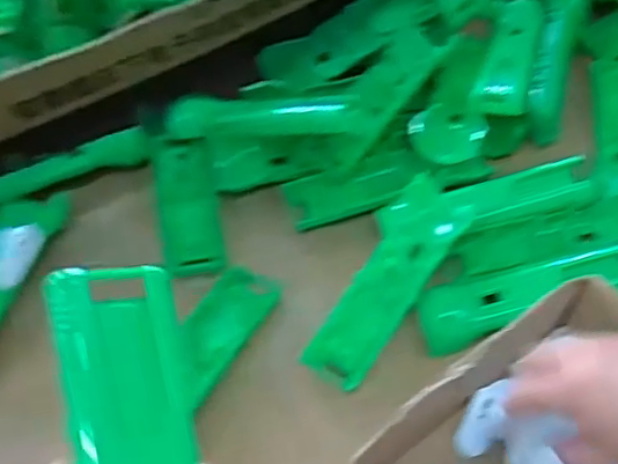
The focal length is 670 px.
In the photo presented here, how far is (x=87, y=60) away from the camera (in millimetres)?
560

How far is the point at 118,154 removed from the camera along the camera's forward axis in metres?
0.570

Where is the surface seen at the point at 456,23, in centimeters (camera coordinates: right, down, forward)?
(13.5, -18.0, 61.9)

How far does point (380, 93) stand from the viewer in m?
0.558

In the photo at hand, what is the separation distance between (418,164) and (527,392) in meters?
0.246

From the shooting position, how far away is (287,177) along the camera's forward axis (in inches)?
21.53

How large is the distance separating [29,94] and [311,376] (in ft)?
0.972

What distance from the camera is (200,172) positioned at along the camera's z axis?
0.579 meters

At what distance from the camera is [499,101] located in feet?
1.738

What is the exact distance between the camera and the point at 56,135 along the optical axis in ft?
1.940

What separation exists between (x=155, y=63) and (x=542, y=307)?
0.368 meters

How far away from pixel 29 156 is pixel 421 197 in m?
0.304

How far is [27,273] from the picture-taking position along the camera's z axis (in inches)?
20.27

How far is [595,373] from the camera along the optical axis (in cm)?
29.6

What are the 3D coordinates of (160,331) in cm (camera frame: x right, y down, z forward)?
(-5.4, 3.9, 26.2)

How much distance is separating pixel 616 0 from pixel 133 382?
1.833 ft

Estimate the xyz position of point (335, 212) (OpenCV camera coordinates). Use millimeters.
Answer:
(23, -12, 531)

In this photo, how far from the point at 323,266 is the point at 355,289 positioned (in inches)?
1.77
